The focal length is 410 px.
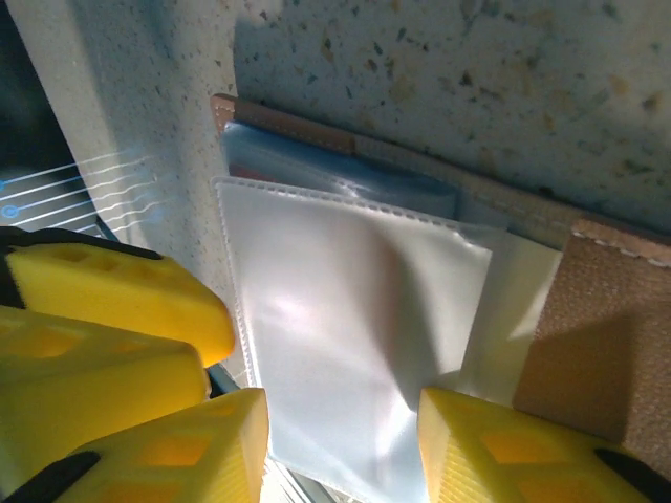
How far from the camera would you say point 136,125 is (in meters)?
0.213

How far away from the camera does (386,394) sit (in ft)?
0.325

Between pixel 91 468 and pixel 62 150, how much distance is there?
587 millimetres

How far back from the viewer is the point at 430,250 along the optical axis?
0.239ft

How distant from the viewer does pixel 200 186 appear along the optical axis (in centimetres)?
17.4

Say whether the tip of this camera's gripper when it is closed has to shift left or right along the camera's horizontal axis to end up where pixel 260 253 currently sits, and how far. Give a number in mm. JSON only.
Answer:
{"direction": "left", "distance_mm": 21}

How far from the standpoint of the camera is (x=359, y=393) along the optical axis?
0.106 metres

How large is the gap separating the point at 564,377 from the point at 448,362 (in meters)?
0.022

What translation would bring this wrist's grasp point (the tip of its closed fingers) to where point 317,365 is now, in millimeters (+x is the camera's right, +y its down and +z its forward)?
(-7, -5, 19)

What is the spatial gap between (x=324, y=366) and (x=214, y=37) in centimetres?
9.6

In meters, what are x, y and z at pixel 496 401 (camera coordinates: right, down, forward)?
(0.031, 0.029, 0.080)

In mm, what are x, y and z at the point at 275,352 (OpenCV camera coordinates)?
(-18, 29, 121)

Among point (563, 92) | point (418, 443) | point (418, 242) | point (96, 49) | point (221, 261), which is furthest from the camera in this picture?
point (96, 49)

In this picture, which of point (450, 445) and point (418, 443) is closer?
point (450, 445)

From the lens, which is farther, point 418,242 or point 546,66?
point 418,242

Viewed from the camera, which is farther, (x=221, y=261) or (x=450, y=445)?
(x=221, y=261)

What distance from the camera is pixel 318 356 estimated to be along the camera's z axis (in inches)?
4.32

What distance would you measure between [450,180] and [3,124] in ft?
1.961

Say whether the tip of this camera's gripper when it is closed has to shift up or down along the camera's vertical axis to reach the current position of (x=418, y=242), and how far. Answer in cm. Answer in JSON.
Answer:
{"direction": "up", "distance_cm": 3.7}

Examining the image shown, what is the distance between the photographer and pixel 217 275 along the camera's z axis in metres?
0.209

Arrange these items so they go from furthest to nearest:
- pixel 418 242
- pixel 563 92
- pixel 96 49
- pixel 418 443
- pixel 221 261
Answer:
pixel 96 49
pixel 221 261
pixel 418 443
pixel 418 242
pixel 563 92

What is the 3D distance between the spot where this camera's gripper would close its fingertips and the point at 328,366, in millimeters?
17

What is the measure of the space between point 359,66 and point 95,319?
95 millimetres

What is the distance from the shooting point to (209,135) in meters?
0.145

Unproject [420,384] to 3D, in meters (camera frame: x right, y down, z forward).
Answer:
(0.018, 0.028, 0.090)

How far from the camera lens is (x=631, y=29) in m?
0.044

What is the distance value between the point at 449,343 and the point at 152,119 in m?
0.172
